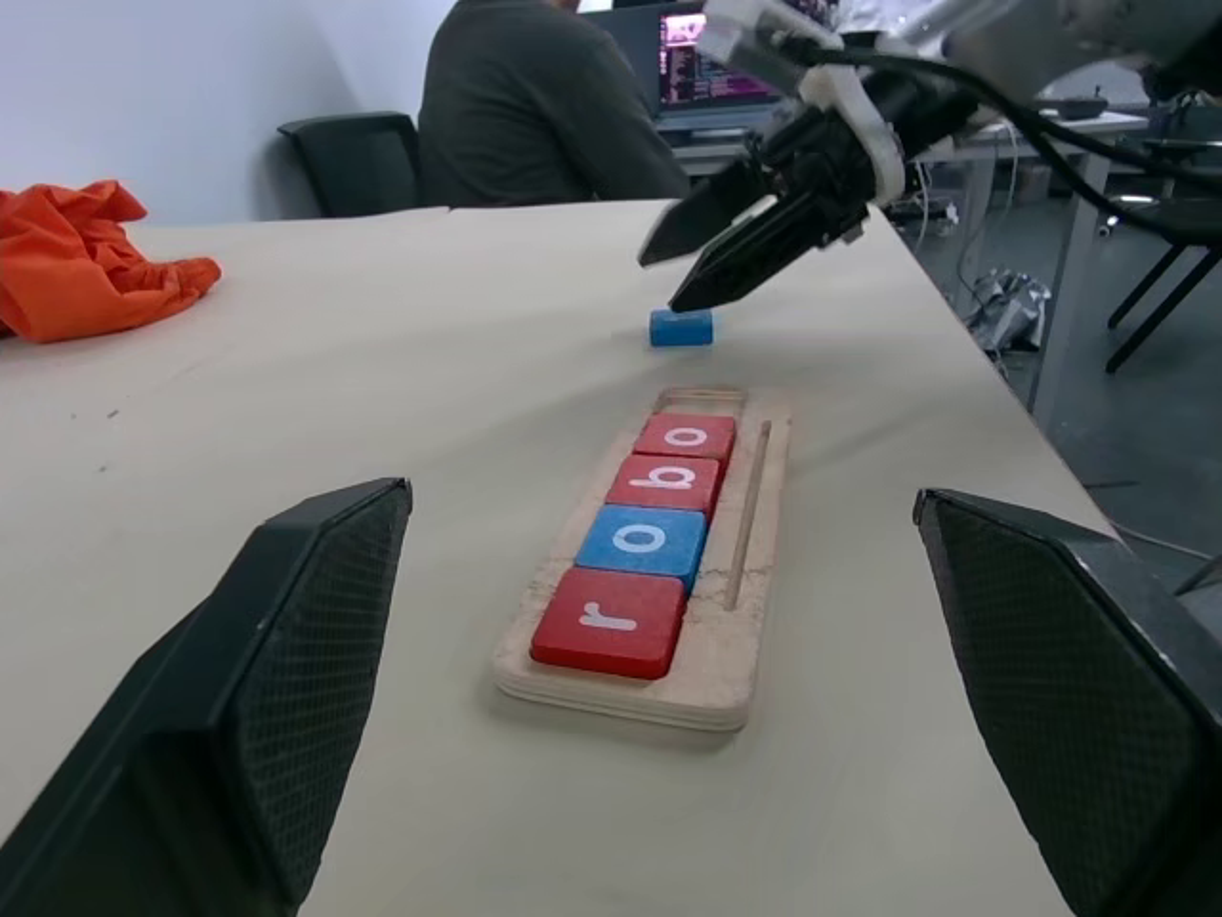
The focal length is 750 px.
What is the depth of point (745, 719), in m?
0.151
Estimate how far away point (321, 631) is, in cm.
7.2
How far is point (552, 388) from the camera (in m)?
0.316
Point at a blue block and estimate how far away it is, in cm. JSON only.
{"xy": [631, 539], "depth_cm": 19.5}
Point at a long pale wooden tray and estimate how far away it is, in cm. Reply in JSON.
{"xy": [707, 688], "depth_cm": 15.4}
